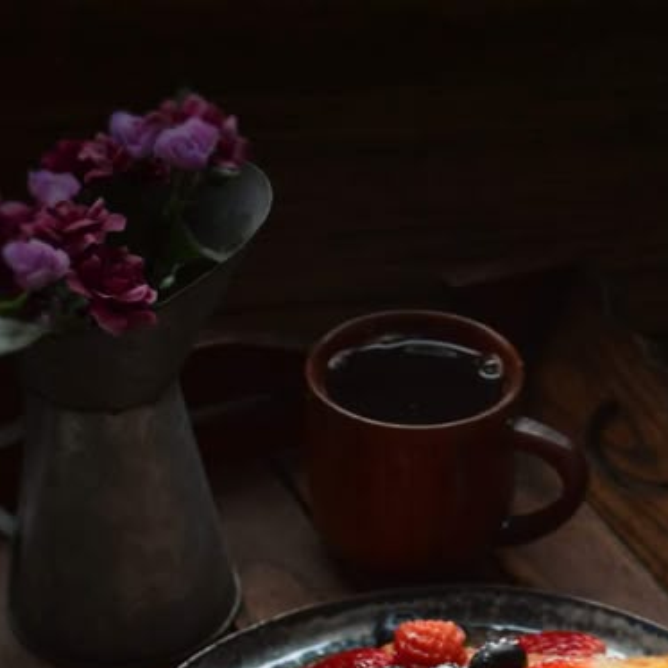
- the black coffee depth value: 95 cm
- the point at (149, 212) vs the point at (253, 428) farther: The point at (253, 428)
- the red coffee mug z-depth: 91 cm
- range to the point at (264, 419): 101 cm
